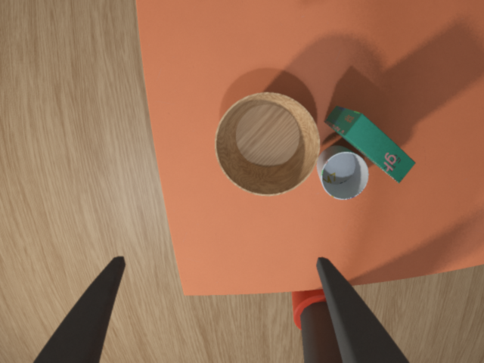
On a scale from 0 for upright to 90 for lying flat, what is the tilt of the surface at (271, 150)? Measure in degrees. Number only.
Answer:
90
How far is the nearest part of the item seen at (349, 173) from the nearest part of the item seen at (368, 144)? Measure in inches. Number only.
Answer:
0.2
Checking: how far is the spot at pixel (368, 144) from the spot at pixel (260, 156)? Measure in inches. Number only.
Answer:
7.1
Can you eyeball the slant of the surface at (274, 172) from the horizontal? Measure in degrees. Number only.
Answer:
75
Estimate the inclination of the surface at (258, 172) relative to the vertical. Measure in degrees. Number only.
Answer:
15
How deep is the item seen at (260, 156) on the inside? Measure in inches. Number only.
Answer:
2.9
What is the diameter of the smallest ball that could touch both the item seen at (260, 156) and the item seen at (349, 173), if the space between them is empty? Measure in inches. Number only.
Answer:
0.6
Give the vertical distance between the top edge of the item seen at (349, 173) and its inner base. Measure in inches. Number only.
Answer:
2.2
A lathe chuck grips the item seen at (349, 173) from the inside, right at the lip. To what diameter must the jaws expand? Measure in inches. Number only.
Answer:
2.4
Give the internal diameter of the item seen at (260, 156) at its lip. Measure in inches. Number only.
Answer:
4.8
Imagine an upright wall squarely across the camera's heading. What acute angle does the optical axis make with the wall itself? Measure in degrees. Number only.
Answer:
17
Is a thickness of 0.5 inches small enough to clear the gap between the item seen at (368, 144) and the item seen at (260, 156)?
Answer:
Yes
